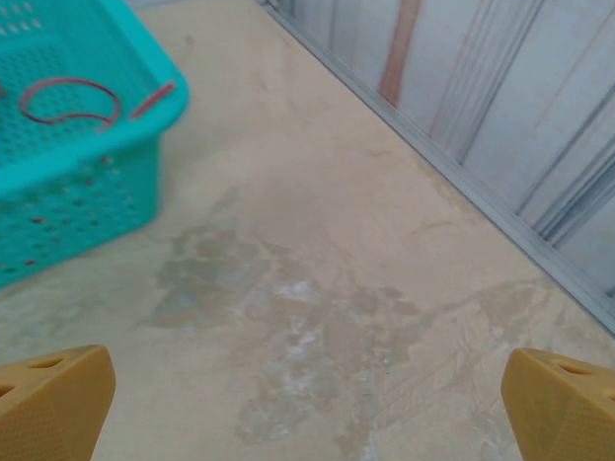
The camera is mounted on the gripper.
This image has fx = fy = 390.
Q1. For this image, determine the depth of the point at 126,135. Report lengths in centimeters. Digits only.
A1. 17.3

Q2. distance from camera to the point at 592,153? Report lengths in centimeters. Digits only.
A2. 27.8

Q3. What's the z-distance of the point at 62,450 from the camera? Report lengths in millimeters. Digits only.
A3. 78

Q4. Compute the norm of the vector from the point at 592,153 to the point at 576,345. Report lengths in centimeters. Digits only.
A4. 13.9

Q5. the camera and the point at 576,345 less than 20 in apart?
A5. yes

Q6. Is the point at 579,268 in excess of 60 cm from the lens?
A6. no

